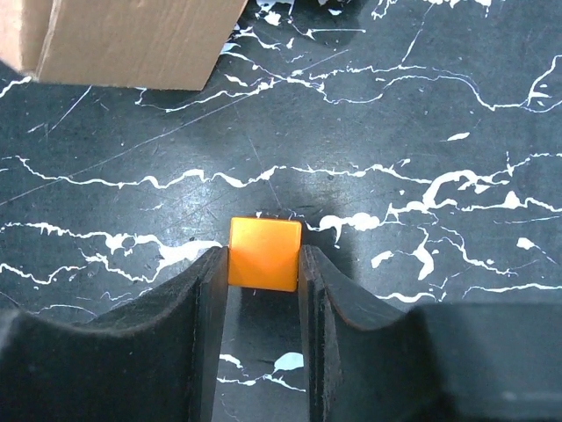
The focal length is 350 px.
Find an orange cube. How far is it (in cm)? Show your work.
Location: (264, 247)
Opposite edges: (260, 288), (267, 218)
Size in the image = √((267 - 260)² + (288 - 218)²) = 70 px
Actual size ≈ 2.8 cm
Depth = focal length × actual size / size in the image = 350 × 2.8 / 70 = 14.0 cm
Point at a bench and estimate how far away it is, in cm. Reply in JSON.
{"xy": [421, 105], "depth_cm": 16.6}
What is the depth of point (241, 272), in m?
0.141
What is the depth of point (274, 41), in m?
0.171
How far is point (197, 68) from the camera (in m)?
0.153
